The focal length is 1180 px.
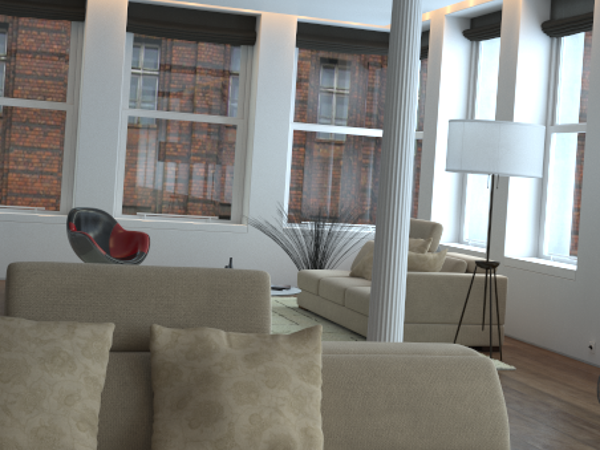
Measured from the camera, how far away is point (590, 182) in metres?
8.75

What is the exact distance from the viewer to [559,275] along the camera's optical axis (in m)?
9.16

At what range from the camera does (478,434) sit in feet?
12.3

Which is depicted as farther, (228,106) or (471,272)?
(228,106)

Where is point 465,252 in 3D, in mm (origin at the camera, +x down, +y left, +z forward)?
(265, -1558, 11043)

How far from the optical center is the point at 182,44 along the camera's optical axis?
13.1 meters

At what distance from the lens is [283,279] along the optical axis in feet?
43.3

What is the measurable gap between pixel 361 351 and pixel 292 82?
942 cm

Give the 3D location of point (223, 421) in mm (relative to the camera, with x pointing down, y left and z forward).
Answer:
(549, 209, 3367)

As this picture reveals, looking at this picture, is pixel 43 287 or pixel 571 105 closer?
pixel 43 287

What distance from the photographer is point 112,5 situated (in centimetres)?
1258

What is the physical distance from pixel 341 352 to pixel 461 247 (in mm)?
7486

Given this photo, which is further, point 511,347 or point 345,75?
point 345,75

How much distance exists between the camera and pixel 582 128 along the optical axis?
9584mm

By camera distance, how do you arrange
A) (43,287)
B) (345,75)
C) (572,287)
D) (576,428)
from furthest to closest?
(345,75) → (572,287) → (576,428) → (43,287)

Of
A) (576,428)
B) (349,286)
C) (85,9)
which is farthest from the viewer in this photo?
(85,9)

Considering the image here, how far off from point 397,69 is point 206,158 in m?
7.42

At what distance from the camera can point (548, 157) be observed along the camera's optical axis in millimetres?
10150

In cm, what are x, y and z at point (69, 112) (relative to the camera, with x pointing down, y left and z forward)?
(-120, 242, 1285)

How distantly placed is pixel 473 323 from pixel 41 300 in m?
5.77

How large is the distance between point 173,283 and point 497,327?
565 centimetres

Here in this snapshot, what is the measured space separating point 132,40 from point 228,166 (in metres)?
1.71

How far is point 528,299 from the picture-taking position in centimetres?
967
